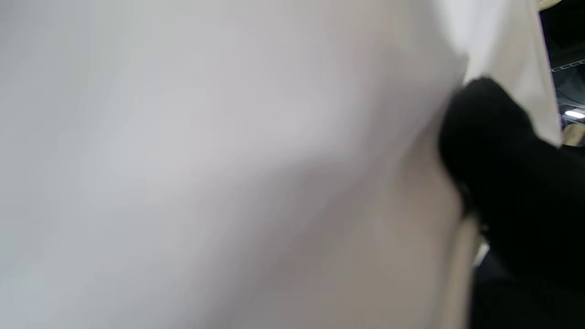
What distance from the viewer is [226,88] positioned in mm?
62

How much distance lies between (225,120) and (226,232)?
28 millimetres

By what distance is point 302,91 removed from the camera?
0.227 feet

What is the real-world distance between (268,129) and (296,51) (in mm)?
23

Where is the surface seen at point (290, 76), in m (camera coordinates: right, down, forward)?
(-0.001, -0.024, 0.068)

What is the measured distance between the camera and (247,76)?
64mm

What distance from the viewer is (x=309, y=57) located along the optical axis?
0.069 meters

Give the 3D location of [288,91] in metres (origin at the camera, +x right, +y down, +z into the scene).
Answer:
(-0.001, -0.020, 0.068)

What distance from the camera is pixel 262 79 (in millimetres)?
65

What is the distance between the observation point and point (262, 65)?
65 mm

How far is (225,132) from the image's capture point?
0.062 m

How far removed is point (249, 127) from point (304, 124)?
1.6 cm

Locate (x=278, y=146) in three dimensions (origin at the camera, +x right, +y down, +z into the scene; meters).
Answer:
(-0.004, -0.005, 0.067)

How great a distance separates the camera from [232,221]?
62 millimetres

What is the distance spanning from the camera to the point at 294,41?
67mm
